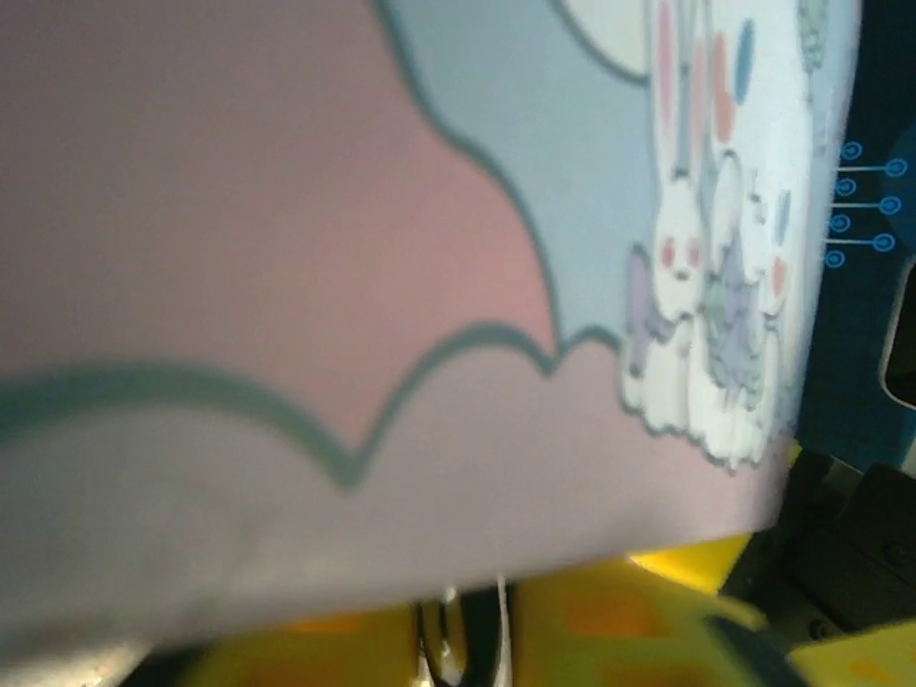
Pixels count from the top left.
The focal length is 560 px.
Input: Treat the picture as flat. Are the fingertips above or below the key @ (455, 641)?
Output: Above.
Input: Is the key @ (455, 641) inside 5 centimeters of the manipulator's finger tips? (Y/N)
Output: Y.
